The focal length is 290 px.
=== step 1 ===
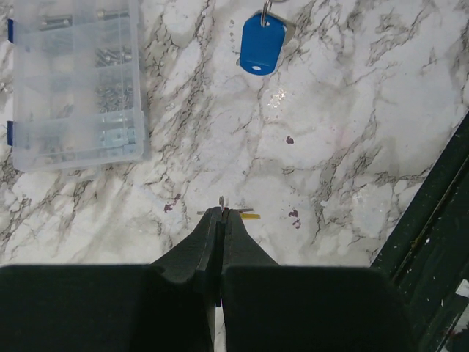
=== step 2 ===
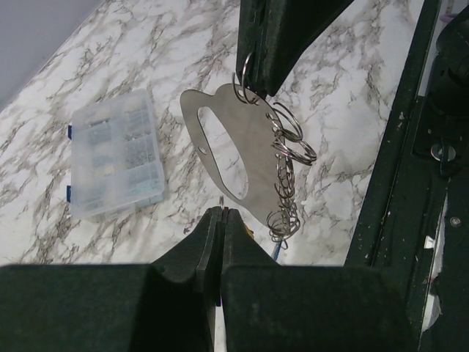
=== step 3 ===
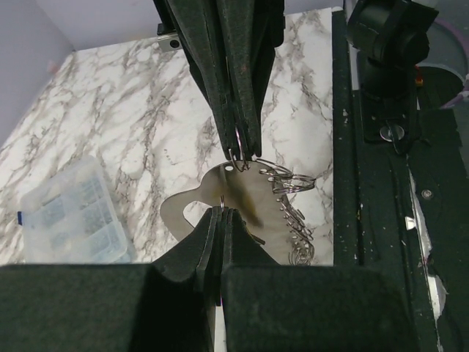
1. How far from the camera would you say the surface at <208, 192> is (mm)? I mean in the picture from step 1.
311 mm
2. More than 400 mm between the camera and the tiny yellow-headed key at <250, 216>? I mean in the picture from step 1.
no
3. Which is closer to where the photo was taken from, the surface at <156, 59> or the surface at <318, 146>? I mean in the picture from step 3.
the surface at <318, 146>
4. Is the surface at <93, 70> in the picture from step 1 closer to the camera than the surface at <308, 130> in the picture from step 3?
yes
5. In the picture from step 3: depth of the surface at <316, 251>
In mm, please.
338 mm
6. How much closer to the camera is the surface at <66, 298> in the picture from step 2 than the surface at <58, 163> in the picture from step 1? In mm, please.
254 mm
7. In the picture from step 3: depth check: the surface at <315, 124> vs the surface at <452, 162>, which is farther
the surface at <315, 124>
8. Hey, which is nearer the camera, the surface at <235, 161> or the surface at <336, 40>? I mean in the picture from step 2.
the surface at <235, 161>
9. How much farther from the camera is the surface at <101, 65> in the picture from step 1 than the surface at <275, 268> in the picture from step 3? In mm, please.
295 mm
